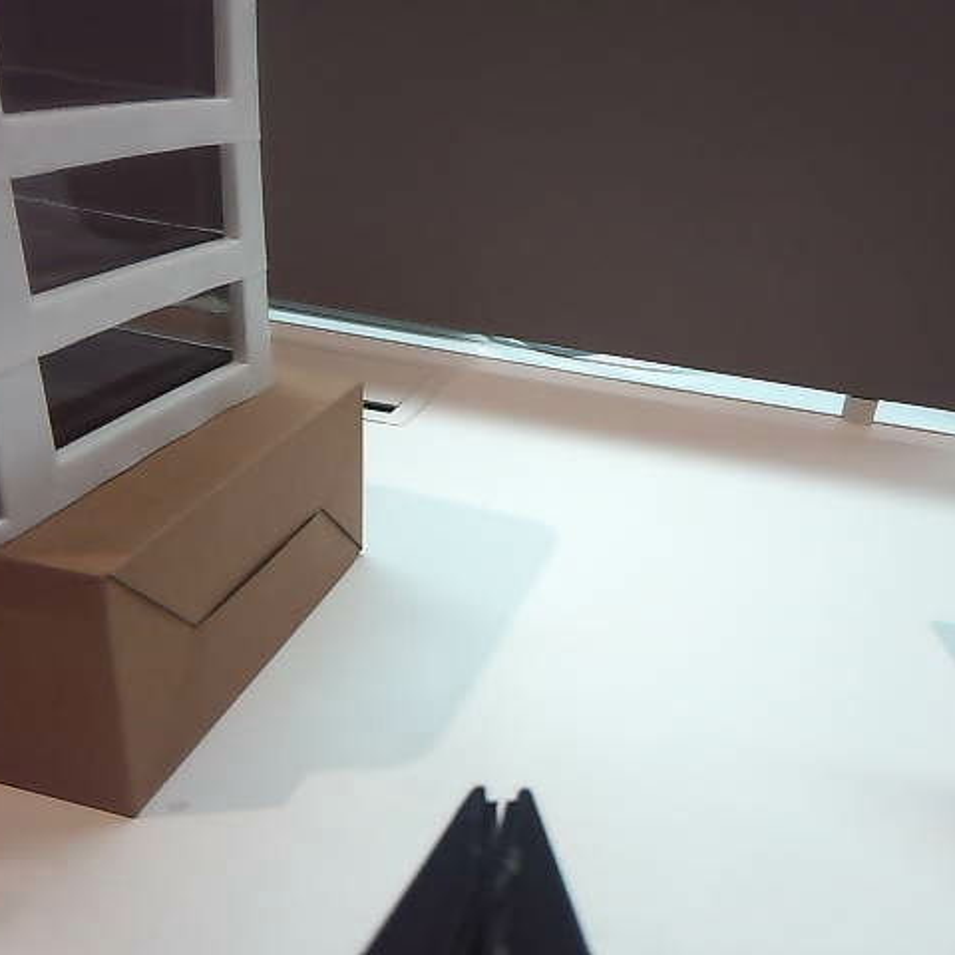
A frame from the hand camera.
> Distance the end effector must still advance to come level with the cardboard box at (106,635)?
It's 5 inches.
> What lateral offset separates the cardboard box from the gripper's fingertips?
Maybe 5 inches to the left.
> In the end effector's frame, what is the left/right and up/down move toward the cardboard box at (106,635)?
Move 5 inches to the left and 4 inches down.
